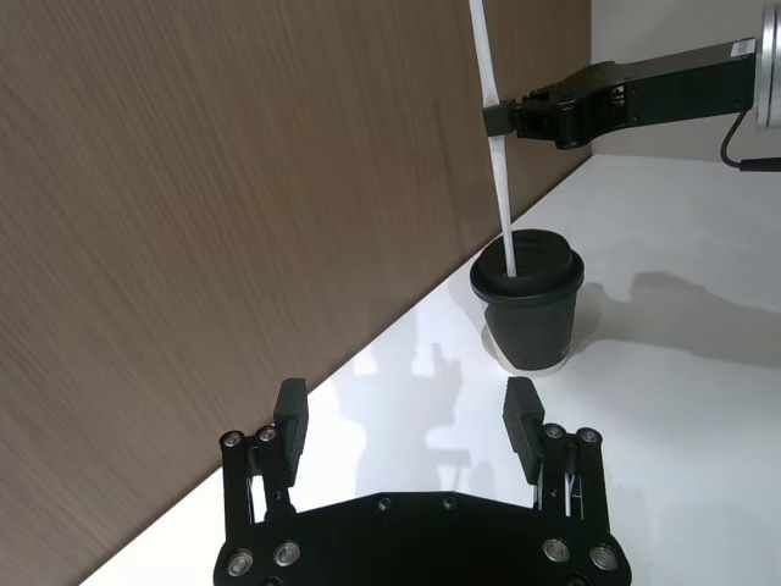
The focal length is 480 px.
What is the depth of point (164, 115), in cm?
31.7
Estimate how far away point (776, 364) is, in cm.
37.5
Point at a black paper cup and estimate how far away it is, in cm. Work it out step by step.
Location: (530, 311)
Edge pixels: (486, 317), (582, 282)
Size in the image = √((582 - 486)² + (317 - 282)²) = 102 px
Actual size ≈ 7.8 cm
Distance from the camera = focal length × actual size / size in the image = 480 × 7.8 / 102 = 36.7 cm
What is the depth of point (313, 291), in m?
0.45
